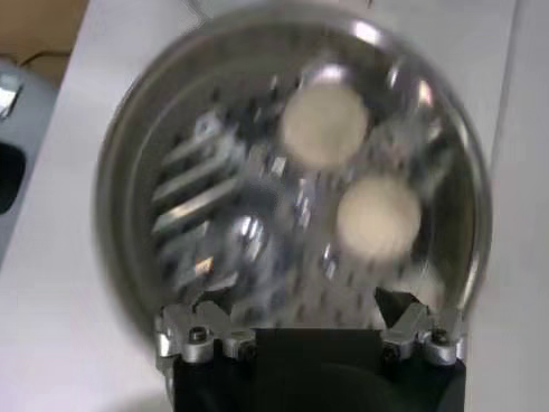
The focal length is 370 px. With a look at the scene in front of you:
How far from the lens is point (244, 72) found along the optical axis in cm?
33.4

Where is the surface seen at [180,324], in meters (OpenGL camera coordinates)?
(-0.040, -0.050, -0.157)

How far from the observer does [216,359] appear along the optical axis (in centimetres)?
14.3

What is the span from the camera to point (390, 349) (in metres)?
0.15

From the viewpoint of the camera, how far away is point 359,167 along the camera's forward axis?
1.124 feet

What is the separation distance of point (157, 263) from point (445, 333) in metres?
0.23

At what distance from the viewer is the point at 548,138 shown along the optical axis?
0.51 meters

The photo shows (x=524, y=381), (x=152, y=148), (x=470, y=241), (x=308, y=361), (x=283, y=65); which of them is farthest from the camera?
(x=524, y=381)

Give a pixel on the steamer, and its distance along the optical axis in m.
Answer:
(111,225), 0.248 m

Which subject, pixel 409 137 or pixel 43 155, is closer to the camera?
pixel 409 137

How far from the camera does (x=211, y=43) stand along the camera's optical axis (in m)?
0.27

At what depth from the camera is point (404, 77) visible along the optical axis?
0.996 ft

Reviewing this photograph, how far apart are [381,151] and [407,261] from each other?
0.349ft

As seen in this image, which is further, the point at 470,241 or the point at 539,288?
the point at 539,288

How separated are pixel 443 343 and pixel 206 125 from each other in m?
0.26

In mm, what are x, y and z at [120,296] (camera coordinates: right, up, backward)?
(-98, -57, -236)

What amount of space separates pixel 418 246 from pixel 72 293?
0.39 metres

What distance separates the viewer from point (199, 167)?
0.32m
